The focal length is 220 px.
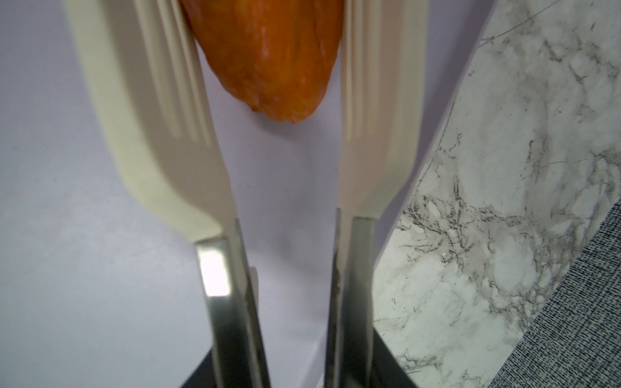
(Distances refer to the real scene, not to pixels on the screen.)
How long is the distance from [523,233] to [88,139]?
0.341 meters

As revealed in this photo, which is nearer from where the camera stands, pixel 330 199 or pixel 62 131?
pixel 62 131

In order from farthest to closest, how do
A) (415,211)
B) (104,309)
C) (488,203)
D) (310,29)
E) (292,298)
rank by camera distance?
1. (488,203)
2. (415,211)
3. (292,298)
4. (104,309)
5. (310,29)

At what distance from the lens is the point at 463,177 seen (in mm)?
165

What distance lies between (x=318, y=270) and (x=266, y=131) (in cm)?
8.6

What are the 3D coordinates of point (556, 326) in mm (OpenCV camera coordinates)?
(387, 198, 329)

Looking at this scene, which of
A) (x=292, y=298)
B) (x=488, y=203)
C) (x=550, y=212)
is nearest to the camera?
(x=292, y=298)

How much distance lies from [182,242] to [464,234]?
213 millimetres

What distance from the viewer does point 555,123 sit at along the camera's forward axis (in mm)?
185

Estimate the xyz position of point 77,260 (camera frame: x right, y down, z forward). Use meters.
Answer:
(-0.095, 0.030, 0.093)

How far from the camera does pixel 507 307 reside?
25.7cm

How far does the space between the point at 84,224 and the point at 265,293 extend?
0.297 feet

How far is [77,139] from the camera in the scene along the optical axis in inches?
3.20

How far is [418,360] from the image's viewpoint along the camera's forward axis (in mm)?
221

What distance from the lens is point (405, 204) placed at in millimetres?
152

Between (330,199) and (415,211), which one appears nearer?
(330,199)

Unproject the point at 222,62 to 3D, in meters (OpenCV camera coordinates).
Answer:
(-0.025, -0.037, 0.070)

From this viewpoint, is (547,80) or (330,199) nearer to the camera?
(330,199)

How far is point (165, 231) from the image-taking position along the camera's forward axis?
0.101 metres

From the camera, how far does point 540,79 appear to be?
163mm

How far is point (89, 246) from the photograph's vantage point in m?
0.093

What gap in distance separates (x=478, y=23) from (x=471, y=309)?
247 millimetres

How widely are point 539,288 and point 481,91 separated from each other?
28.4 centimetres
